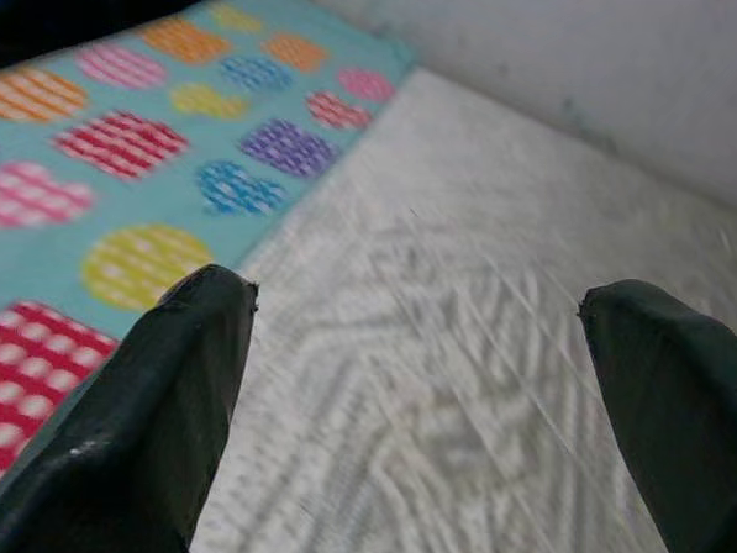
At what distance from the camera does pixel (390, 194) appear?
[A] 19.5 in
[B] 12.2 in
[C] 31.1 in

C

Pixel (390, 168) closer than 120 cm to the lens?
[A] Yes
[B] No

A

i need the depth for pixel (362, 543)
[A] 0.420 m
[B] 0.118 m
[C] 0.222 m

A

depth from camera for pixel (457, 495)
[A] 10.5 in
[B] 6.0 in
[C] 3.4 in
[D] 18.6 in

D

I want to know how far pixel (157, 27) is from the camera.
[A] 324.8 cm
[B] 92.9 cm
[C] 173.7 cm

B

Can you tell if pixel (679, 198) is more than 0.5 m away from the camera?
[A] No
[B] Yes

B

